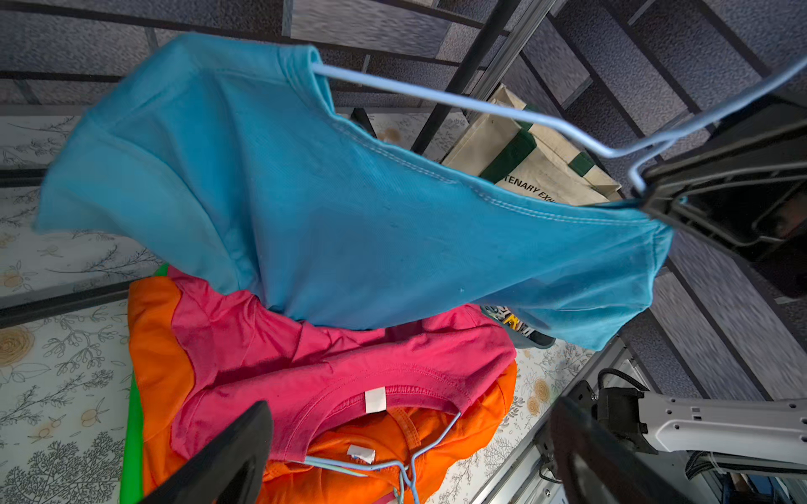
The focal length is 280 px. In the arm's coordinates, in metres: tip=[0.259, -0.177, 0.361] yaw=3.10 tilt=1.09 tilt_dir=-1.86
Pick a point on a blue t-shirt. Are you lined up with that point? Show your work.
Blue t-shirt: at (214, 163)
Going straight down, the gripper lands at: (303, 431)
Error right in the image ≈ -0.100 m
Error up in the image ≈ 0.123 m
Image right, in the arm's axes = (cos(yaw), sin(yaw)) = (cos(3.10), sin(3.10)) = (-0.999, 0.042)
Image up, in the arm's axes = (-sin(yaw), cos(yaw)) = (-0.042, -0.999)
Move = error right × image right + error up × image up = -0.100 × (-0.999, 0.042) + 0.123 × (-0.042, -0.999) = (0.095, -0.127) m
Goal = tip + move = (0.259, -0.177) + (0.095, -0.127) = (0.354, -0.304) m
Length of the move = √(0.095² + (-0.127)²) = 0.159 m
Lined up (within 0.02 m)? 0.159 ≥ 0.02, so no
